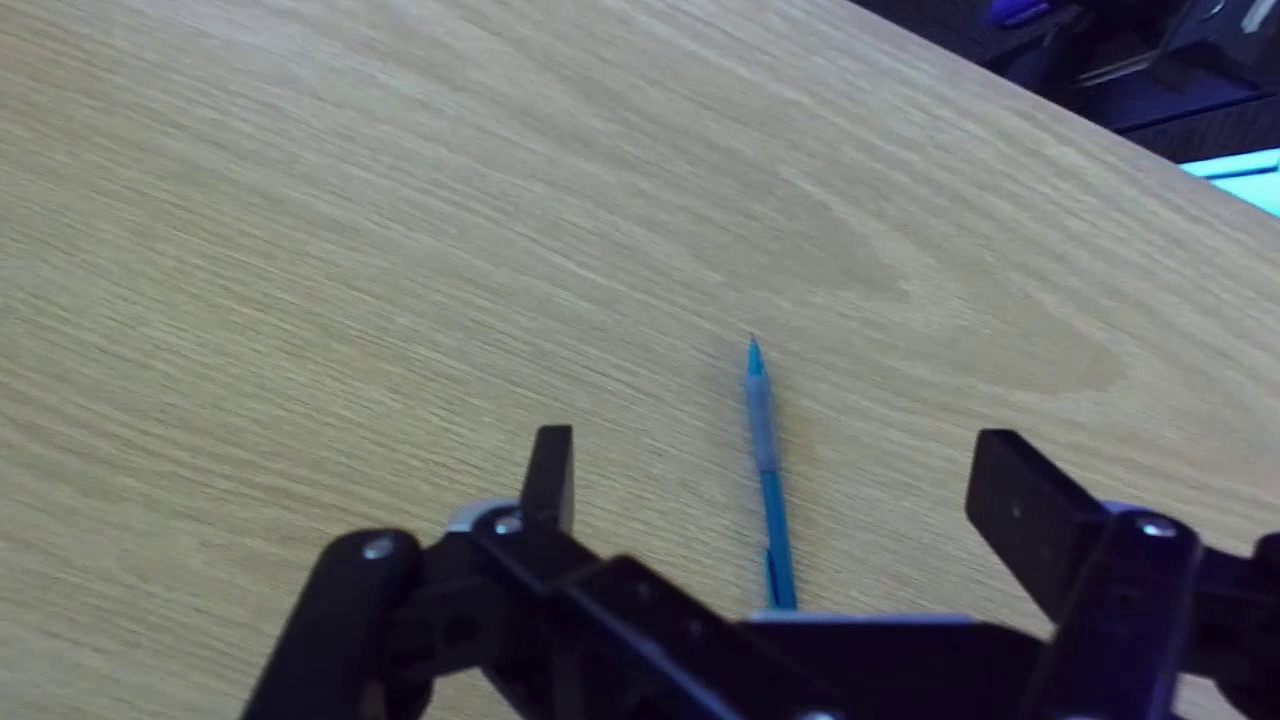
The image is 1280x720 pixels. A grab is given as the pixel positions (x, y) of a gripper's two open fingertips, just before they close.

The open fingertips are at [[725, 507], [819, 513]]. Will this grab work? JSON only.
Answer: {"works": true}

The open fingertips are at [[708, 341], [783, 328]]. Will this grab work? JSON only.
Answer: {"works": false, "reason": "off_balance"}

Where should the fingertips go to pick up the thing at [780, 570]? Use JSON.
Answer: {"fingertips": [[730, 477], [803, 467]]}

